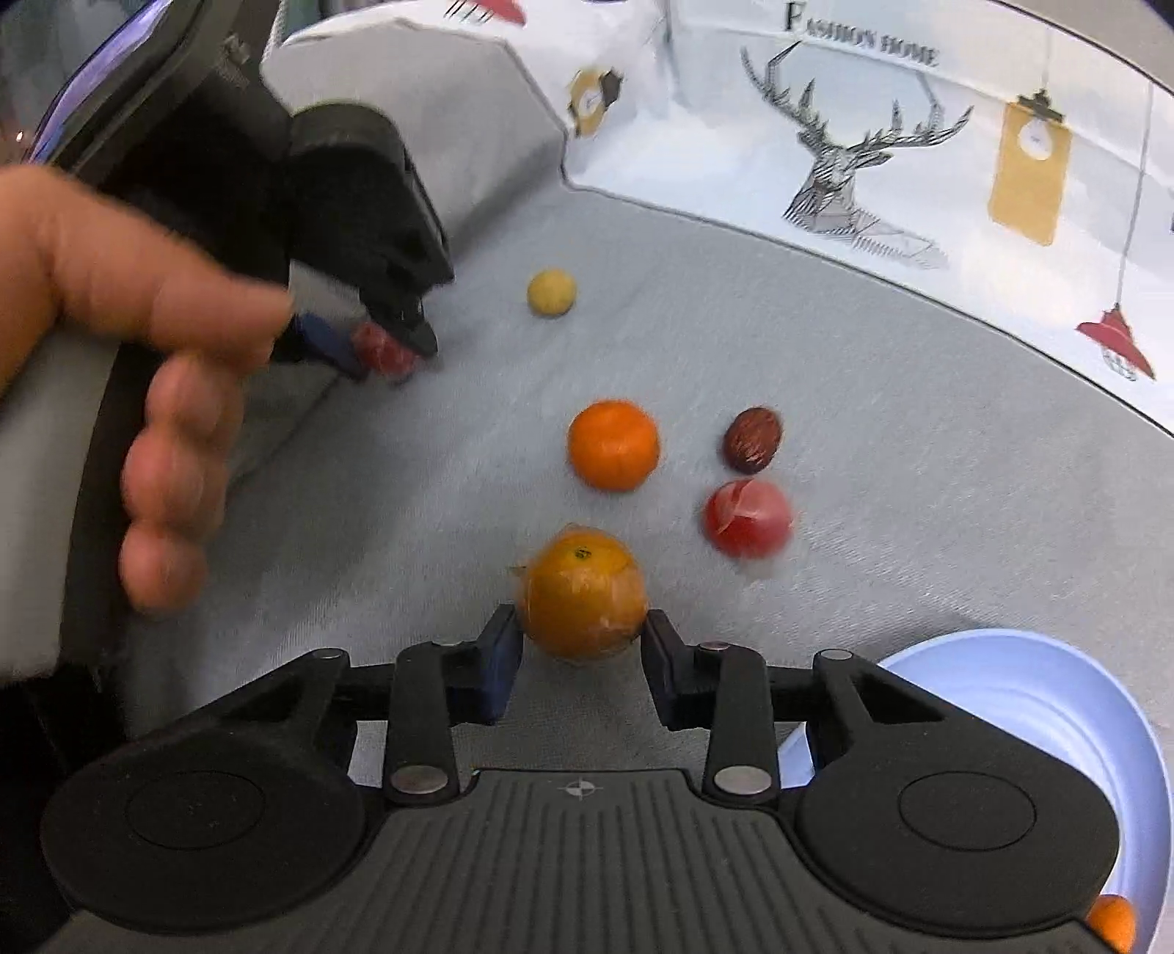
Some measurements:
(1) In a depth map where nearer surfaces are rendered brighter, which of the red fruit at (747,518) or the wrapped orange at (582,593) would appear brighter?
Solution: The wrapped orange
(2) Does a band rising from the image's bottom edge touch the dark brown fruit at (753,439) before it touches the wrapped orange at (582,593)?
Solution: No
